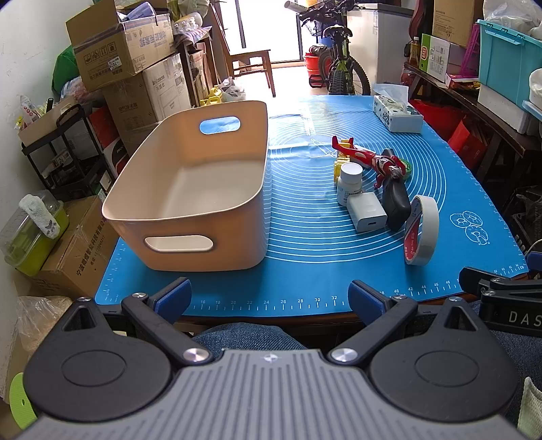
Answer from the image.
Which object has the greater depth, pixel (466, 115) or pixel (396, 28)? pixel (396, 28)
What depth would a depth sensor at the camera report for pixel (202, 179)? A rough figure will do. about 0.46 m
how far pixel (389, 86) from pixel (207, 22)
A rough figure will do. about 1.75 m
